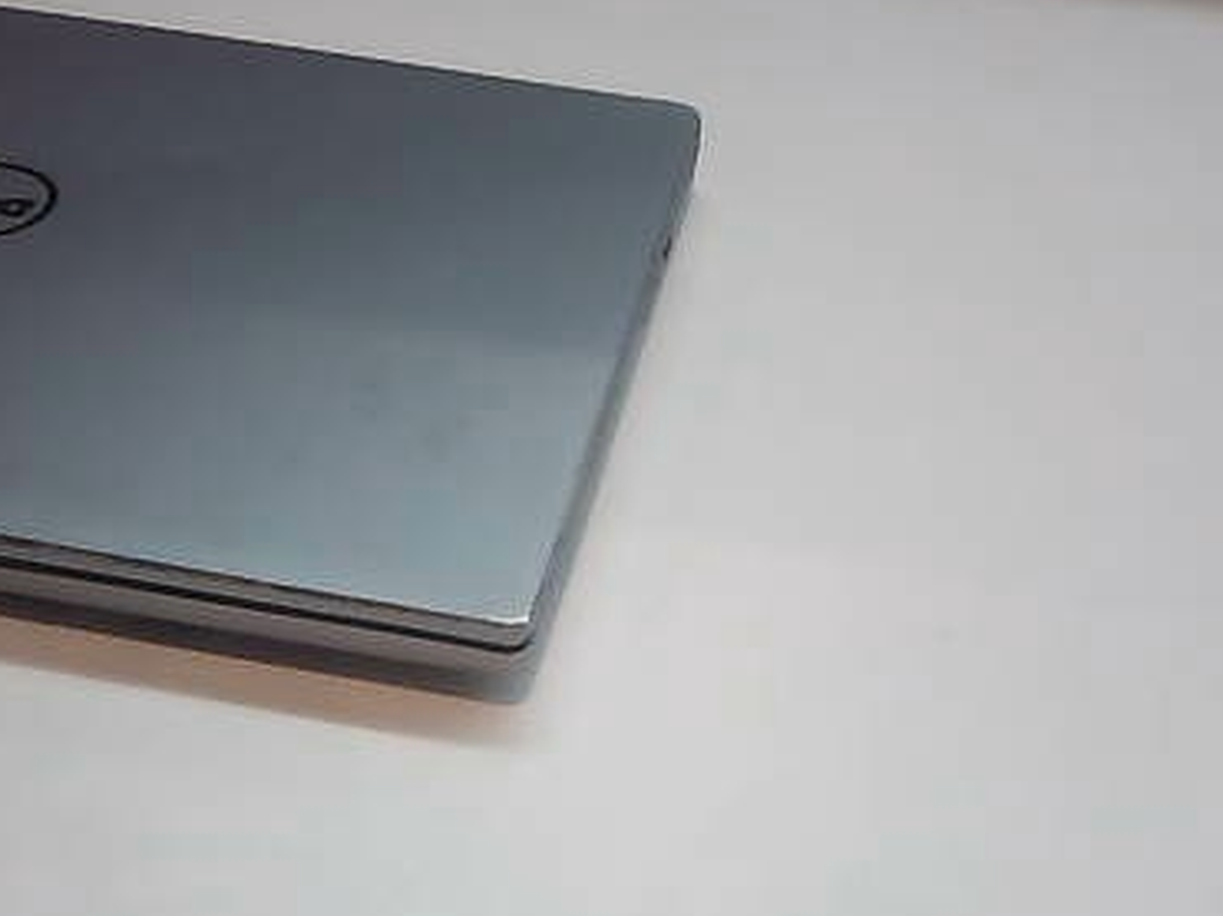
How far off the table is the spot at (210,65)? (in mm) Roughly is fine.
About 21 mm
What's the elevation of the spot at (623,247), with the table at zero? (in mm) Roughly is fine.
About 21 mm
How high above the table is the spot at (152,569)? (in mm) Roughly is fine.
About 18 mm
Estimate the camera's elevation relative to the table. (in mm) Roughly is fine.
About 195 mm
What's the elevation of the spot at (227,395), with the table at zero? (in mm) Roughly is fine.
About 20 mm
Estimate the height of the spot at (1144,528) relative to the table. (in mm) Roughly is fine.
About 0 mm
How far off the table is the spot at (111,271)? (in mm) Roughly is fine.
About 21 mm
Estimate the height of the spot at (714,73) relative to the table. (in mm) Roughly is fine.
About 0 mm
